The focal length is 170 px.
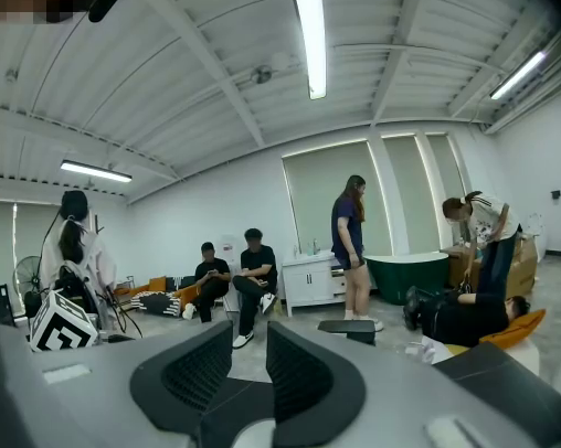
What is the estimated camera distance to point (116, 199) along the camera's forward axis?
283.2 cm

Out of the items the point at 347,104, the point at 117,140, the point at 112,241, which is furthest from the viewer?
the point at 112,241

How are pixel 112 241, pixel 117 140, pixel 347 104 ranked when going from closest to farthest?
1. pixel 117 140
2. pixel 347 104
3. pixel 112 241

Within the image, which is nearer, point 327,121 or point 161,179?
point 327,121

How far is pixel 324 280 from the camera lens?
204.7 centimetres

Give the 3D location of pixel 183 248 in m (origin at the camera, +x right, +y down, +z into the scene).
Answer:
(-1.897, 0.478, 2.924)

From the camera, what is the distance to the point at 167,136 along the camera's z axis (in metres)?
1.924

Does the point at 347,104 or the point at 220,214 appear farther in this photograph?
the point at 220,214

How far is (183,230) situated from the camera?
2947 millimetres

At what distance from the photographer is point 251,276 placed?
1.914 meters

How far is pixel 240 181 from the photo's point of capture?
286.4 centimetres

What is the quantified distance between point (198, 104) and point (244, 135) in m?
0.963

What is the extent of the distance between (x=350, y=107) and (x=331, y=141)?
0.627 m

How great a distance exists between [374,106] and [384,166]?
91.8 cm

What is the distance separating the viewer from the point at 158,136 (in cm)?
185.3

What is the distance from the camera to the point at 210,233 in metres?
2.869

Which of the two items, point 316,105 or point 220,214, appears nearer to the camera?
point 316,105

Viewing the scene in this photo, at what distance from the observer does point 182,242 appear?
2932 millimetres

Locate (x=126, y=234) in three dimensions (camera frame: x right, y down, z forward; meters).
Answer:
(-3.663, 0.192, 2.988)

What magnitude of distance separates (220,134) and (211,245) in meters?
1.708

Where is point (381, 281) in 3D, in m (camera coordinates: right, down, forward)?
(1.333, 0.719, 1.997)

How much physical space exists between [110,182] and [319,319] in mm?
4425

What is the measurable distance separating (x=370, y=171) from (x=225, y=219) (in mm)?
2576
